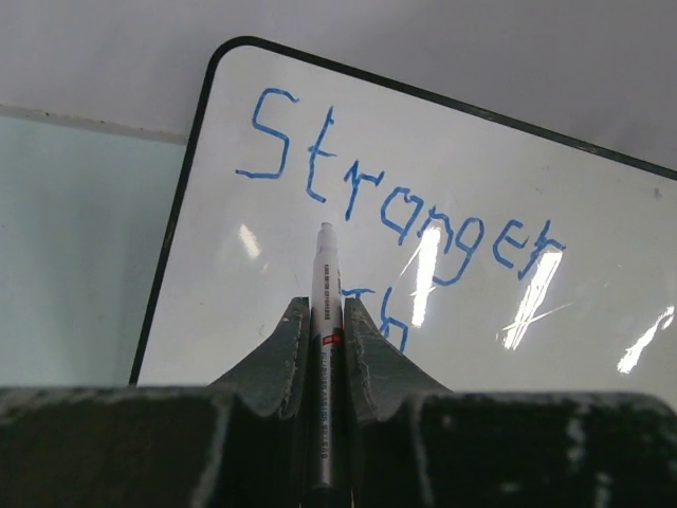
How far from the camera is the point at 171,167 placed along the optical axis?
503 mm

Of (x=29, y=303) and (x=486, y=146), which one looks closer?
(x=486, y=146)

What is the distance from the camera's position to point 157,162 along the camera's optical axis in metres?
0.500

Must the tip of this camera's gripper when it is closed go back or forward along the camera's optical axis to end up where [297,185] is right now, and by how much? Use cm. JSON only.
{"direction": "forward", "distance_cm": 14.9}

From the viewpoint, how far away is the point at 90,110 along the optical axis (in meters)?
0.506

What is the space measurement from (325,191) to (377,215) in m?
0.038

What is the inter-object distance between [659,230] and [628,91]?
1.087ft

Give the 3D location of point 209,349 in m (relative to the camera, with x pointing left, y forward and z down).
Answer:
(0.089, 0.313, 0.066)

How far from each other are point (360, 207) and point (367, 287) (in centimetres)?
5.4

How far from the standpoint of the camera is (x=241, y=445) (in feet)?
0.118

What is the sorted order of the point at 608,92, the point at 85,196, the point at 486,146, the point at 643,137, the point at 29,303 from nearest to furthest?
the point at 486,146, the point at 29,303, the point at 85,196, the point at 608,92, the point at 643,137

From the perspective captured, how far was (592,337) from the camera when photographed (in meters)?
0.313

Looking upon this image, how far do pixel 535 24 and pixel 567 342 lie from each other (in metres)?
0.335

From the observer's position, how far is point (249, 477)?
0.039 meters

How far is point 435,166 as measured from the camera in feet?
0.973

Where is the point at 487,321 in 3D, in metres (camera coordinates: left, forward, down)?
(-0.101, 0.311, 0.046)

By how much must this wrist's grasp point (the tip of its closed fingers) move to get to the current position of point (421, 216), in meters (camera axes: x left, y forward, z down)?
(-0.057, 0.152, -0.044)

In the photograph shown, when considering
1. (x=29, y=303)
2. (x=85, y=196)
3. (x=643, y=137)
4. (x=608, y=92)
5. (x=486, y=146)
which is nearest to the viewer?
(x=486, y=146)

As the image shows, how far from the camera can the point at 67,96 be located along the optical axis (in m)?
0.490

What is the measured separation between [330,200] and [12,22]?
0.368 metres

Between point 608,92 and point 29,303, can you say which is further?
point 608,92

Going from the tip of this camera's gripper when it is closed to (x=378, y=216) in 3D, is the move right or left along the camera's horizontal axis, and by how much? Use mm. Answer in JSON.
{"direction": "right", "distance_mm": 28}

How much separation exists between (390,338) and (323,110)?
158mm

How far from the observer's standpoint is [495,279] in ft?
1.007

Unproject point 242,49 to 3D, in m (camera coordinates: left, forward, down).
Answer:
(0.060, 0.285, -0.129)

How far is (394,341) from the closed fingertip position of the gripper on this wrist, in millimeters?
173

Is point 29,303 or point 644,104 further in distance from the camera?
point 644,104
